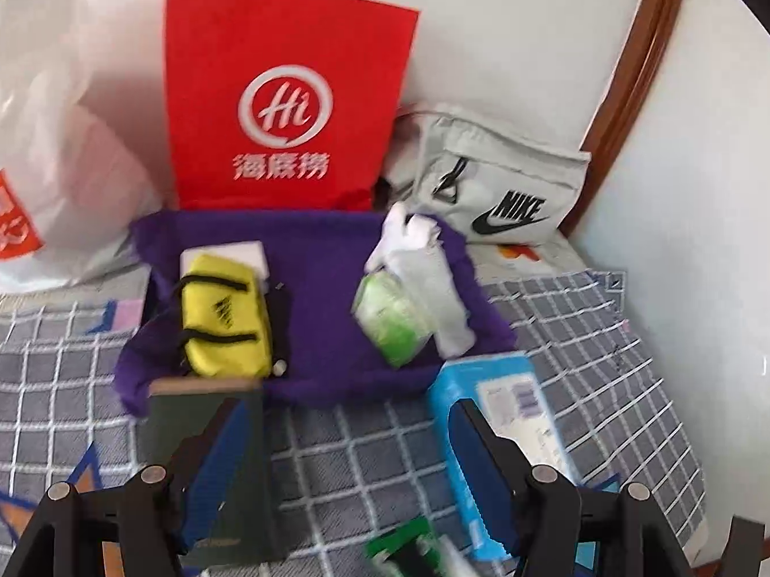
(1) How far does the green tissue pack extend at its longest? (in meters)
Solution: about 0.083m
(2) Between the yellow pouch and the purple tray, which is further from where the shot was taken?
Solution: the purple tray
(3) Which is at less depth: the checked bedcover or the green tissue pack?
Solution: the green tissue pack
